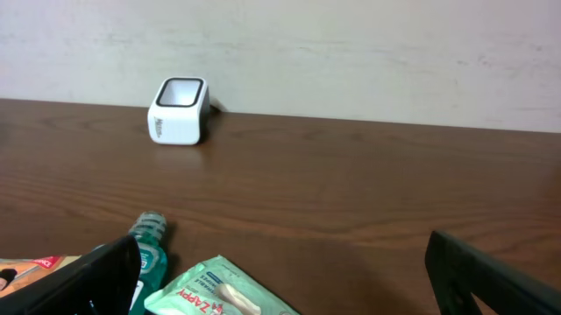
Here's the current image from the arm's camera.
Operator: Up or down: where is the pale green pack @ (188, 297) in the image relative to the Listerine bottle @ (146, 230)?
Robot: Down
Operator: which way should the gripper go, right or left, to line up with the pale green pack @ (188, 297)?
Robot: Left
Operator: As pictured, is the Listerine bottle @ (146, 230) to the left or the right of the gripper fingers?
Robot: Left
